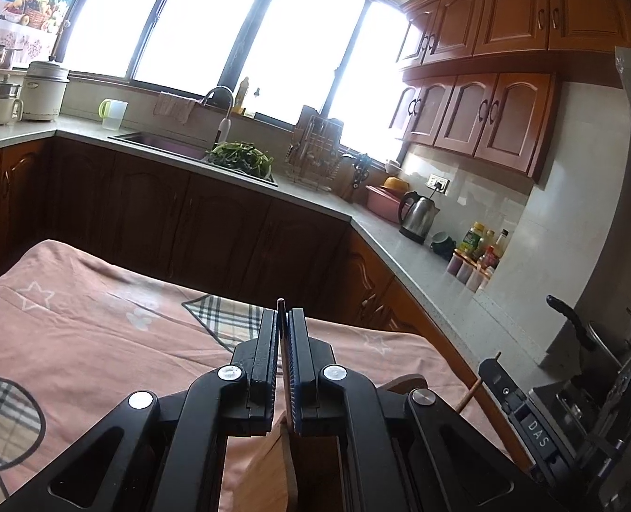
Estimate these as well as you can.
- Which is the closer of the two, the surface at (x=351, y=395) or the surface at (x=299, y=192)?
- the surface at (x=351, y=395)
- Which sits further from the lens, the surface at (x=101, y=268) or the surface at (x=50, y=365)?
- the surface at (x=101, y=268)
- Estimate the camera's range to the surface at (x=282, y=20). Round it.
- 141 cm
